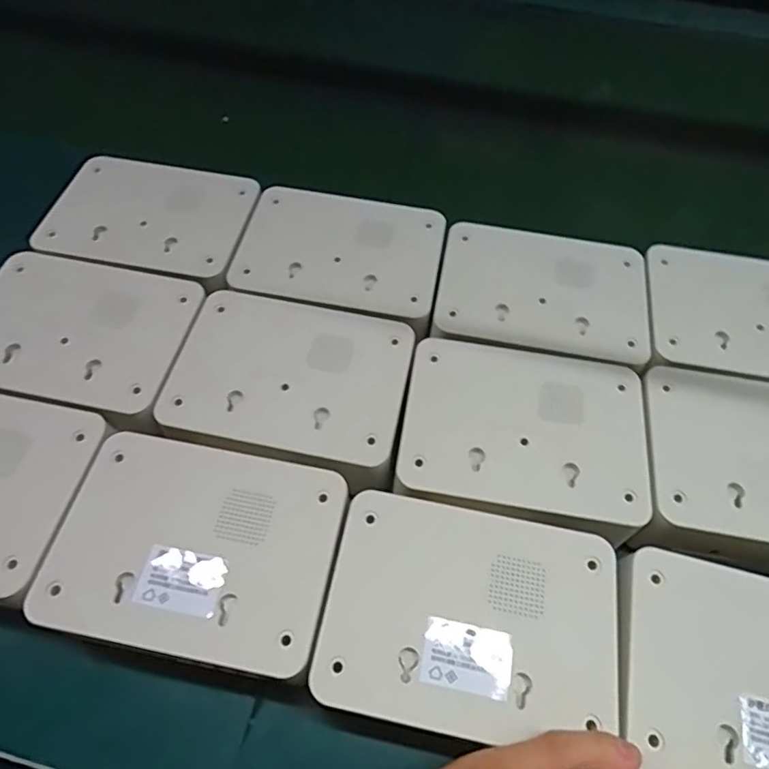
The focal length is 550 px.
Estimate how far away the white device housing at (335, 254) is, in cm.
37.7
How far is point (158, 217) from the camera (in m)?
0.38
